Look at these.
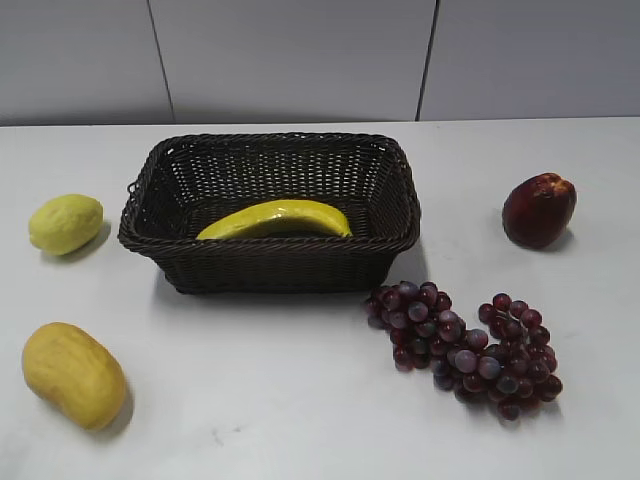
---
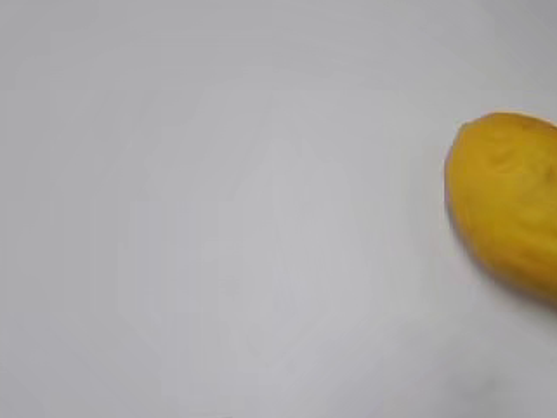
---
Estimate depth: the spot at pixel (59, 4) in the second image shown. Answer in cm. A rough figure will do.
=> 43 cm
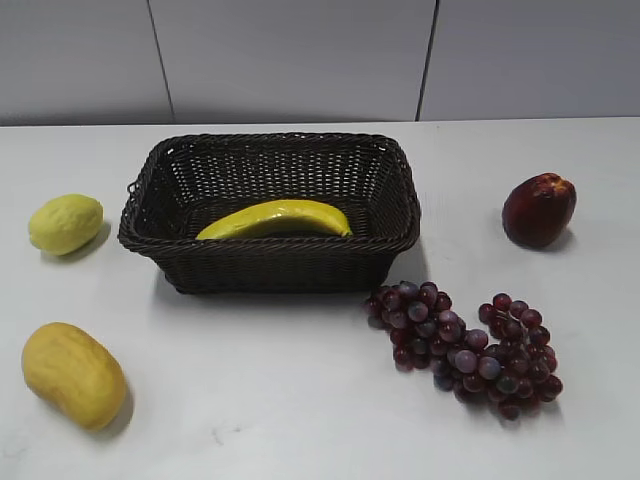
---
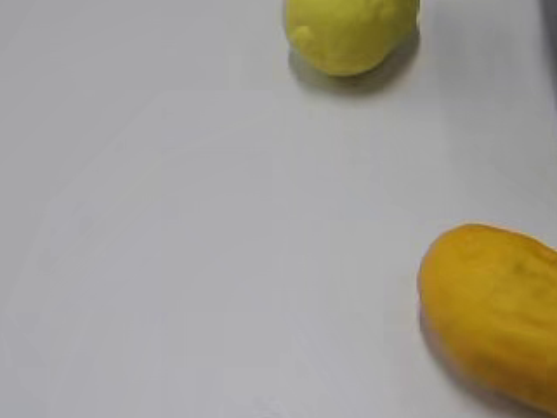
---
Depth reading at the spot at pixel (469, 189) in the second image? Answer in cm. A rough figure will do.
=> 34 cm
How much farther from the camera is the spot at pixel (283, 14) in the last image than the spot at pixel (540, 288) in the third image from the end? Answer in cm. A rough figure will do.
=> 14 cm
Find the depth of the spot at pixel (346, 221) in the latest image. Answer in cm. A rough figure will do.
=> 42 cm
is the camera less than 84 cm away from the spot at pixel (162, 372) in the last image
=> yes
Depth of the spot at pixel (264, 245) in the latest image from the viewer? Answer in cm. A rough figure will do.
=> 42 cm
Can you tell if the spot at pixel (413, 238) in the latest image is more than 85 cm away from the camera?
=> no
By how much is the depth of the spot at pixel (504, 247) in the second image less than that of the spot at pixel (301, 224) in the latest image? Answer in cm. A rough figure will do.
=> 9 cm
